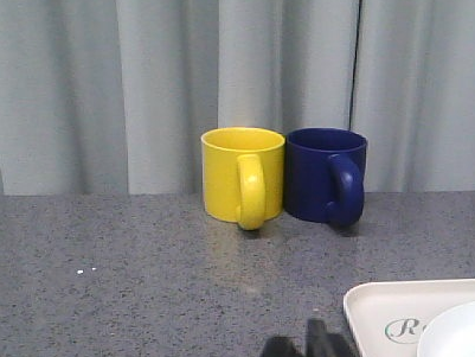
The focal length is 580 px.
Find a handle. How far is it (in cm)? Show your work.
Position in the image: (250, 211)
Endpoints: (250, 154), (250, 229)
Size in the image = 229 − 154 = 75 px
Actual size ≈ 7.5 cm
Depth = focal length × actual size ÷ size in the image = 580 × 7.5 ÷ 75 = 58.0 cm
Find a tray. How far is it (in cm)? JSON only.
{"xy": [387, 314], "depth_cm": 46.8}
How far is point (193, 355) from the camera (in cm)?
41.0
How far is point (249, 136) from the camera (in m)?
0.66
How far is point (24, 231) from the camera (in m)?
0.58
